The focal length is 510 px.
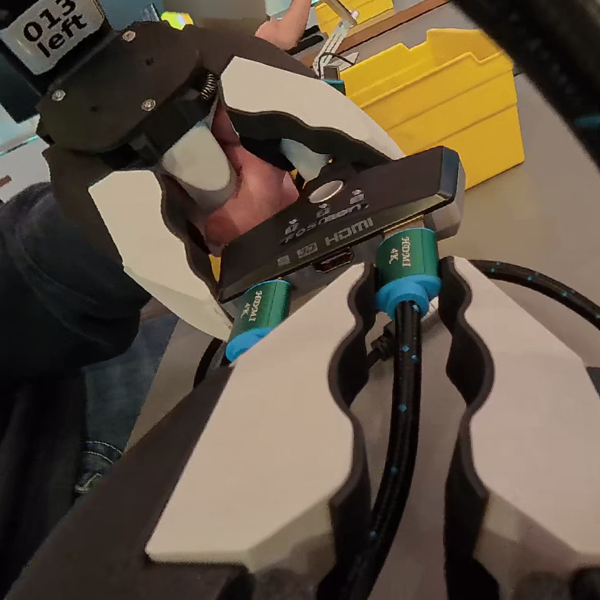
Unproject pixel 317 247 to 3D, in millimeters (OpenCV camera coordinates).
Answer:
(7, -17, 173)

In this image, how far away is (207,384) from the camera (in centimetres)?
9.4

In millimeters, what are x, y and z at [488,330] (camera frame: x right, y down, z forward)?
(39, 6, 98)

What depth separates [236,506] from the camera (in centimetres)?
7.1

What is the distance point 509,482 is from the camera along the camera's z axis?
0.219ft

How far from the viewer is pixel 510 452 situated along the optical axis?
71 mm

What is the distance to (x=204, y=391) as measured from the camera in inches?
3.66

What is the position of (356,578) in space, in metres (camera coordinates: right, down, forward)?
(0.011, 0.054, 0.096)

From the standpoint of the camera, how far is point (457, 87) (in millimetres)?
371

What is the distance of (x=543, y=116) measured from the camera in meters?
0.48

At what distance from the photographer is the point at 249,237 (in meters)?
0.20

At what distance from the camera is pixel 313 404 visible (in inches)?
3.40
